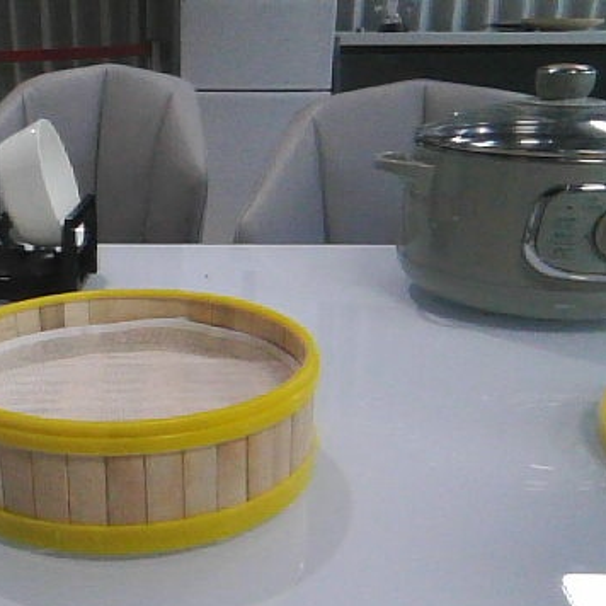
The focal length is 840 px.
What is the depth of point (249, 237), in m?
1.017
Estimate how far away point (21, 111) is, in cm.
157.2
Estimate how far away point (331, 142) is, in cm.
109.0
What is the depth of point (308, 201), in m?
1.065
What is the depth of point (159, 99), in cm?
152.5
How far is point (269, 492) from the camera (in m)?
0.420
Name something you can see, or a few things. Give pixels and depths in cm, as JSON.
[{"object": "grey electric cooking pot", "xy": [559, 240], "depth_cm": 63.6}, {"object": "glass pot lid", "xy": [565, 116], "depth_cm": 69.8}]
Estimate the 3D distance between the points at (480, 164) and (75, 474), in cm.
45.5
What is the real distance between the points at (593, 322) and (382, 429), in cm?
26.1
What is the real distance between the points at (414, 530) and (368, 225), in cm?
72.8
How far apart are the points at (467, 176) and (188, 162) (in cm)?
82.7
